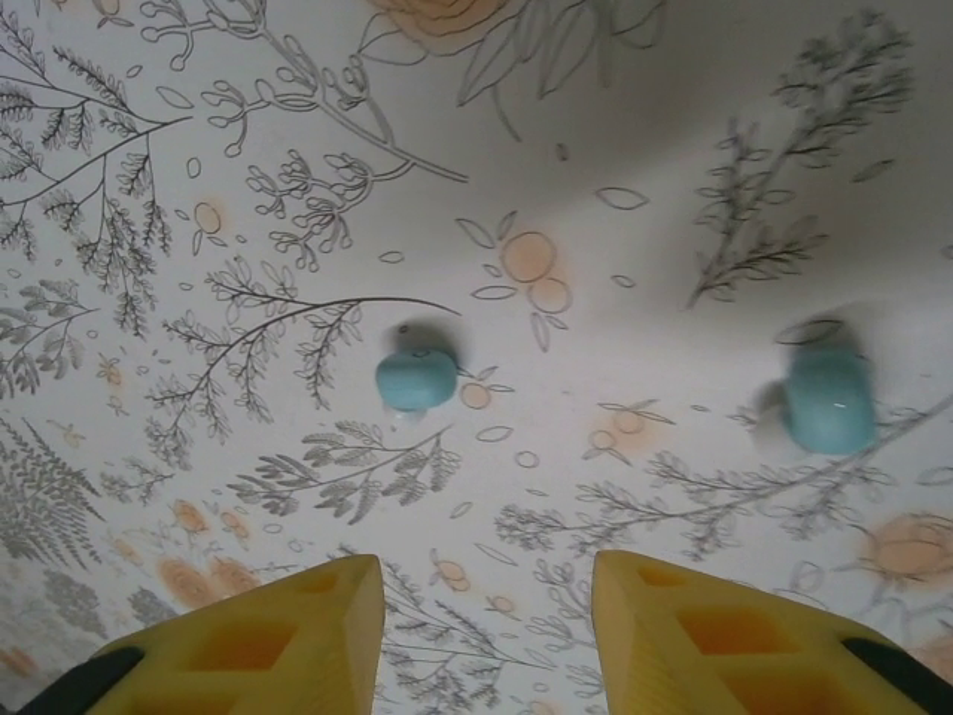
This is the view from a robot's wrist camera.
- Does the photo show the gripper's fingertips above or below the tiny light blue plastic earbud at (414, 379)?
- below
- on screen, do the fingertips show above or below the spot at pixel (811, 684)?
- above
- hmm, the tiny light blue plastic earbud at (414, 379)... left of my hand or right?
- left
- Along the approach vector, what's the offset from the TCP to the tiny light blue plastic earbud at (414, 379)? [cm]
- 5.8 centimetres
